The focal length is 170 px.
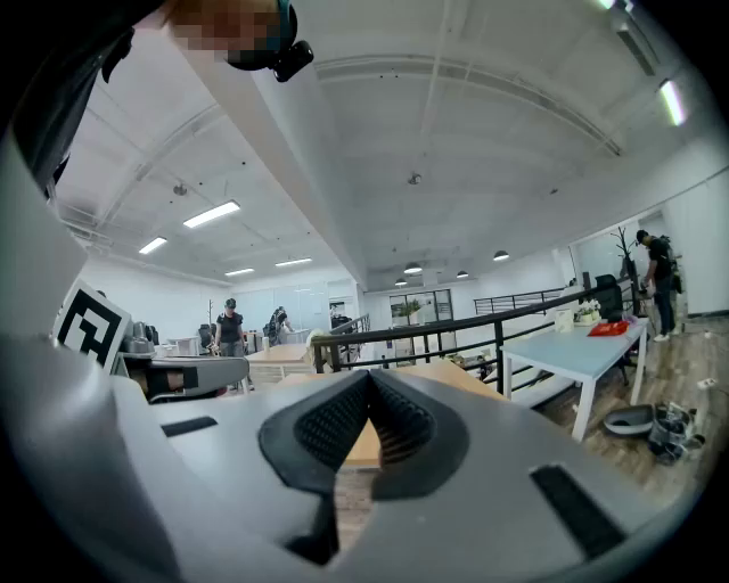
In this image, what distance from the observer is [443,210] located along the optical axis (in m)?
3.938

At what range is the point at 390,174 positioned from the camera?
2775 millimetres

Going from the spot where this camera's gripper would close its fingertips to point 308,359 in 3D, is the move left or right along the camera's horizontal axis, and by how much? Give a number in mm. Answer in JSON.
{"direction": "left", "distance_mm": 518}

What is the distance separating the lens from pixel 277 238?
15.329ft

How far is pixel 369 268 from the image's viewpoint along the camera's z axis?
6.556 metres

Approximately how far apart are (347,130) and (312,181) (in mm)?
1411

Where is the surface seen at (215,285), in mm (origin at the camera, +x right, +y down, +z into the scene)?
(-5499, -76, 4856)

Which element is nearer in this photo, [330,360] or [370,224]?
[330,360]

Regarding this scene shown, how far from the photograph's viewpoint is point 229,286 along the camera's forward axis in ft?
18.045

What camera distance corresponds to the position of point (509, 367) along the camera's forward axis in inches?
40.87

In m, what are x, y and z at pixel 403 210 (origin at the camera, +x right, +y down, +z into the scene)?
(0.785, -1.865, 3.889)

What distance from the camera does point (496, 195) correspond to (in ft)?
10.741

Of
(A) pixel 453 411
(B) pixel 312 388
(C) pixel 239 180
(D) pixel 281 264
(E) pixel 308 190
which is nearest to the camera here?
(A) pixel 453 411

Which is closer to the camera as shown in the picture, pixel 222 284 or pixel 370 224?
pixel 370 224

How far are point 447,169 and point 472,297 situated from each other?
204.29 inches

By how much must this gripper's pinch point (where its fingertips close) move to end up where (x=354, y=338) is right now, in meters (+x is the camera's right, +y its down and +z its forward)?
(-0.116, 0.335, 1.154)

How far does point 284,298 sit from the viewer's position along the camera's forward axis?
18.215ft

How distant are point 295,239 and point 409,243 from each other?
3.662m

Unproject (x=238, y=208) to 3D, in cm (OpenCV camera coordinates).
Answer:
(-195.8, -116.1, 203.4)

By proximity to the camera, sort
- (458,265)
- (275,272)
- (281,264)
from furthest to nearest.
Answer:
(458,265)
(275,272)
(281,264)

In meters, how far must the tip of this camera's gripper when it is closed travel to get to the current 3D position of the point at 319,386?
0.033

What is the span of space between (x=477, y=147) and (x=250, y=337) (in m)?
7.687

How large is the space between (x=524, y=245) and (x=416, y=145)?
15.153 ft

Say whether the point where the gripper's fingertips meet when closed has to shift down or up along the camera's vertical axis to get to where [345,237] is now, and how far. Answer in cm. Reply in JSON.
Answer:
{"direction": "up", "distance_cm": 87.9}

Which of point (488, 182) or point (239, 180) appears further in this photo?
point (488, 182)

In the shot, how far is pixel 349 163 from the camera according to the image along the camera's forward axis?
7.956 ft

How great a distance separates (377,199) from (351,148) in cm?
139.8
